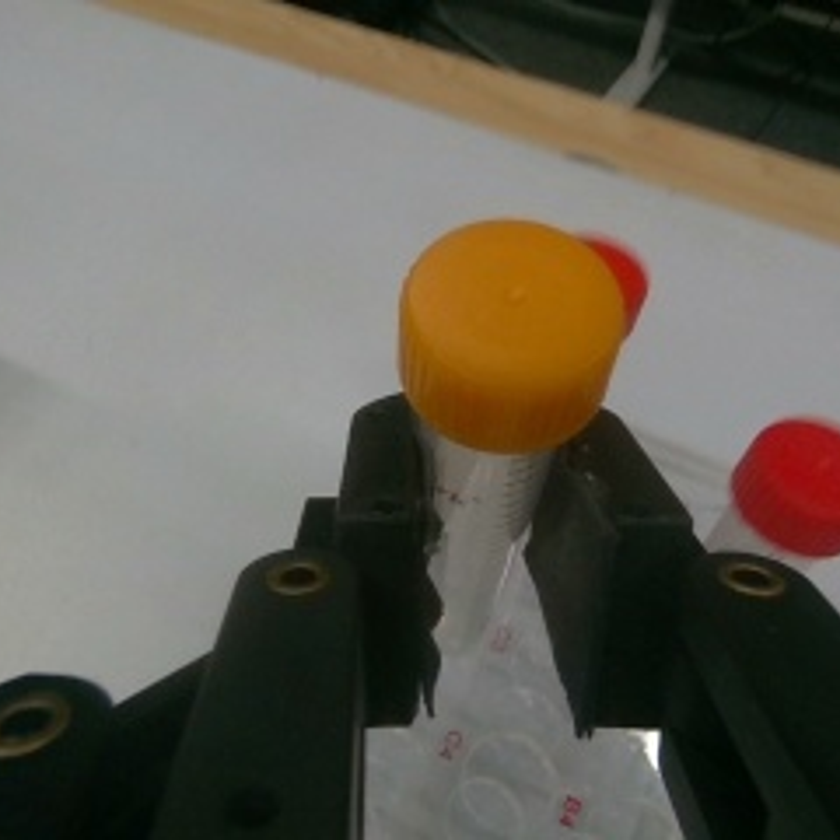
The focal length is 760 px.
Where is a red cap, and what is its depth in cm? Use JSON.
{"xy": [806, 481], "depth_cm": 11.5}
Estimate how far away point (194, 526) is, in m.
0.248
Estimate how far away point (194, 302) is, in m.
0.309
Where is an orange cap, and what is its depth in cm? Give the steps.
Location: (512, 299)
Edge pixels: (512, 222), (512, 449)
Size in the image = 449 - 222 = 227 px
True size: about 1.8 cm
Distance = focal length * true size / size in the image = 760 * 1.8 / 227 = 6.0 cm
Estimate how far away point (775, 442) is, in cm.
12.0
